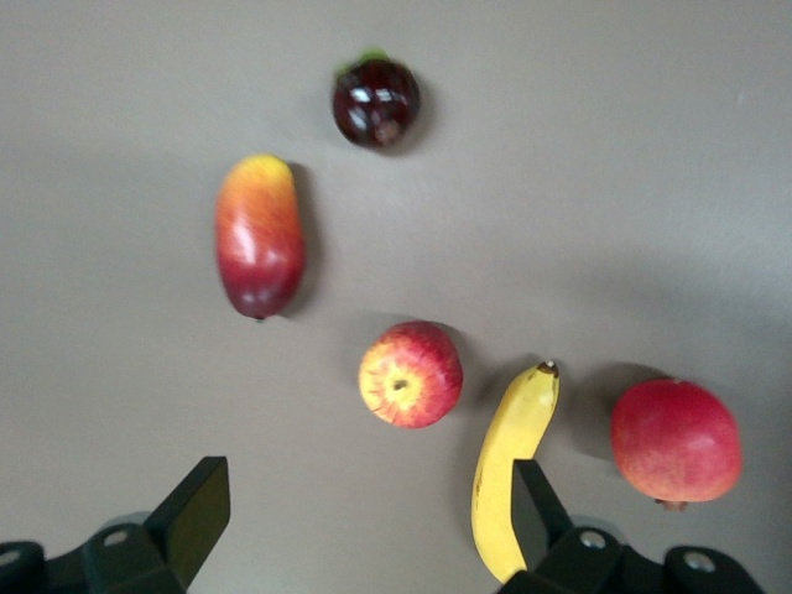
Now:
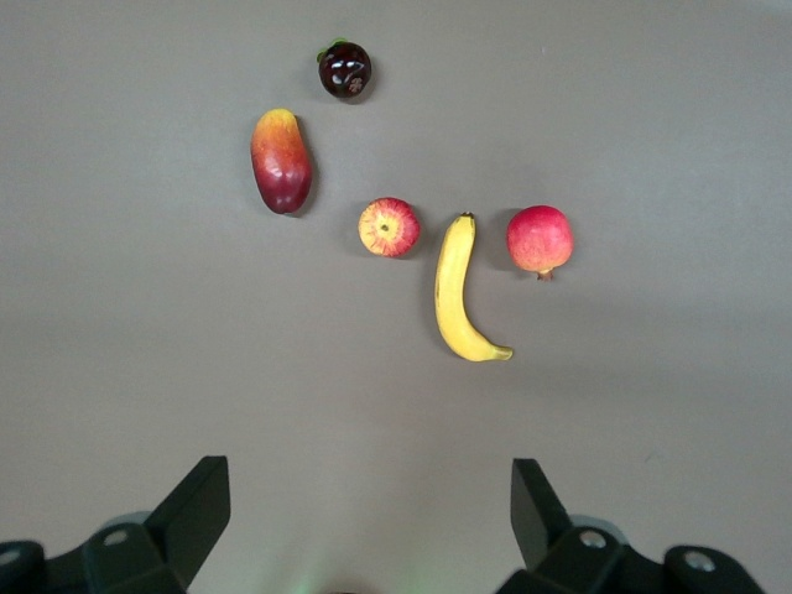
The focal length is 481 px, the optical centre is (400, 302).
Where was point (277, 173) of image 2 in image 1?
[248, 259]
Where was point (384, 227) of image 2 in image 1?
[399, 383]
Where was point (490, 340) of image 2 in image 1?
hidden
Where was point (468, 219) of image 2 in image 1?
[549, 378]
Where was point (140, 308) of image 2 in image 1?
[66, 399]
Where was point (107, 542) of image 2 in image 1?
on the gripper
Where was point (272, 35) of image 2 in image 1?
[276, 33]
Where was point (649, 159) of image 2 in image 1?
out of view
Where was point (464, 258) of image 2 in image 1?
[532, 440]
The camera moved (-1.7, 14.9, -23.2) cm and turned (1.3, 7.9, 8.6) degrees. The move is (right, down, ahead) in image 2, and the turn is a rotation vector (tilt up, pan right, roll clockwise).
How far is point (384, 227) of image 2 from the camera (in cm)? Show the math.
In image 1: (399, 383)
Lens distortion: small
Without the rotation = (399, 383) rotated by (-1.3, -7.9, -8.6) degrees = (346, 399)
Shift in y = 399 − 227 = 172 px
Pixels from centre = 399 − 302 = 97 px
Depth = (focal length × move down − pixels from centre × move ahead) ÷ shift = (481 × 14.9 − 97 × (-23.2)) ÷ 172 = (7166.9 − (-2250.4)) ÷ 172 = 9417.3 ÷ 172 = 54.8 cm
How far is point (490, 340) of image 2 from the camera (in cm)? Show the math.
In image 1: hidden, so can't triangulate
Estimated depth ≈ 62.9 cm
